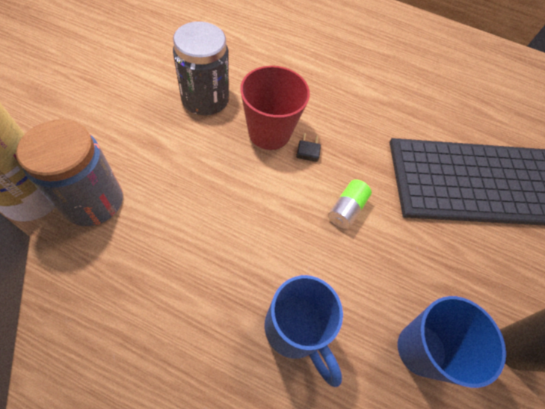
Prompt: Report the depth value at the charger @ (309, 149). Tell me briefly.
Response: Looks like 52.0 cm.

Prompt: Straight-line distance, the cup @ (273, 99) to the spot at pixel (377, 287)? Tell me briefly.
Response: 29.9 cm

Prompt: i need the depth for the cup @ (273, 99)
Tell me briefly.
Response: Depth: 53.0 cm.

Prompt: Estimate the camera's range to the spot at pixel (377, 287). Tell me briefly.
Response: Depth: 44.9 cm.

